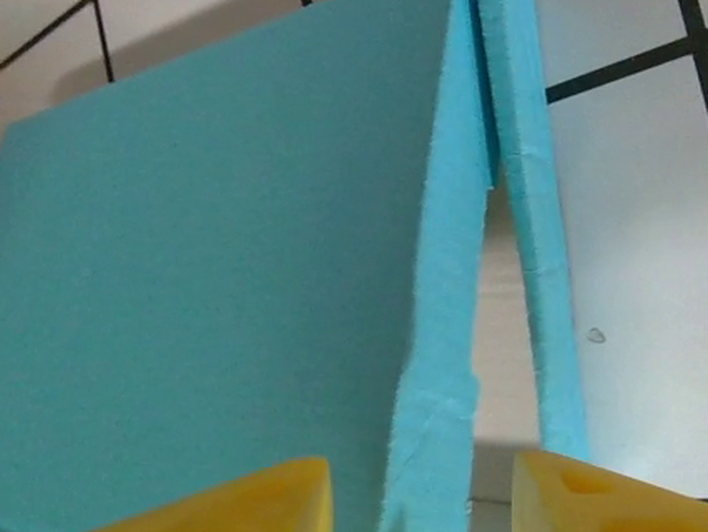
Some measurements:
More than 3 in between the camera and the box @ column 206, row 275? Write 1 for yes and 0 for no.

1

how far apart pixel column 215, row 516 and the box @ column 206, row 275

Best guess: 3.2 in.

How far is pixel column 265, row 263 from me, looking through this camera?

5.5 in from the camera.

